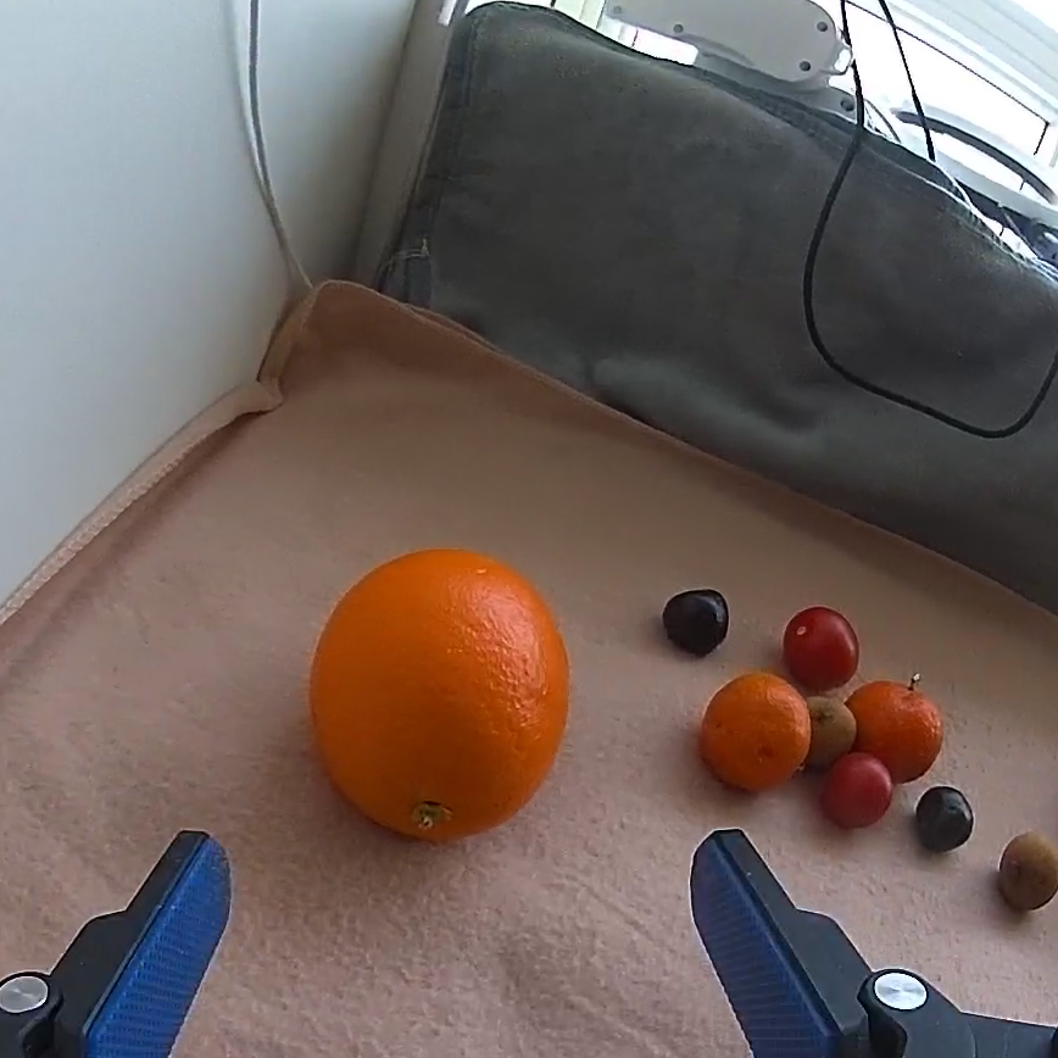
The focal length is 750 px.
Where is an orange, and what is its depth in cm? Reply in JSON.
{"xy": [438, 692], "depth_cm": 16.0}
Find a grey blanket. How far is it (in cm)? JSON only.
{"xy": [613, 213], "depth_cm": 31.7}
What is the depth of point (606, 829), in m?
0.203
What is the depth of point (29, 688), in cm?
18.0
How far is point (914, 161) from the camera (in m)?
0.247
